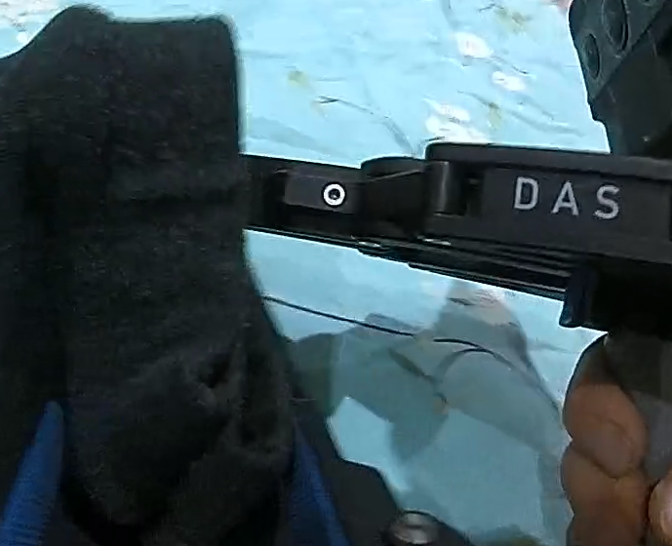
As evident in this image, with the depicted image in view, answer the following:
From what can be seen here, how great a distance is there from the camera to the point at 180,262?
0.346 ft

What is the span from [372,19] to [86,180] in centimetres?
31.0

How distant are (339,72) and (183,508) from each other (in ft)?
0.82

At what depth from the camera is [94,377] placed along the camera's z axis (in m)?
0.10

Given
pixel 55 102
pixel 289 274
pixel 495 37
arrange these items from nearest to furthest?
pixel 55 102 → pixel 289 274 → pixel 495 37

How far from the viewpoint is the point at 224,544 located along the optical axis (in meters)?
0.12

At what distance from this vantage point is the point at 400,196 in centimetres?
12.3

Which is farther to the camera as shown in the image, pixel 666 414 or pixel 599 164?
pixel 666 414

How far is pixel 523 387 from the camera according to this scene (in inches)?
9.36

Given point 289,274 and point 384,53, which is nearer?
point 289,274

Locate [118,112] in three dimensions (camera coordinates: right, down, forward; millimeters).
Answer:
(-37, -28, 97)

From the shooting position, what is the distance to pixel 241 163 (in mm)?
111

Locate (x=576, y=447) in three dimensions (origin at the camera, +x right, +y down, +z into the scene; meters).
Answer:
(0.065, 0.044, 0.144)

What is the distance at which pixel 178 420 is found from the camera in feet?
0.34

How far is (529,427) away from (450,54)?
0.26m

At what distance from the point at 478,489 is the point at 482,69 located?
294 mm

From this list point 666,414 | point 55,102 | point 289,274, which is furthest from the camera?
point 289,274

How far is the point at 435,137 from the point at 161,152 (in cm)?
23.2

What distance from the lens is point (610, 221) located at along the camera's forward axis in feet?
0.31

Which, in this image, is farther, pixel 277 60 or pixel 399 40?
pixel 399 40

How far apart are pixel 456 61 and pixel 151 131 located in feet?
1.07

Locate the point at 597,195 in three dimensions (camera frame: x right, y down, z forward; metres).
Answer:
(0.045, -0.012, 0.096)

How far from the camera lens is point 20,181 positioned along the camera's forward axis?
0.10m
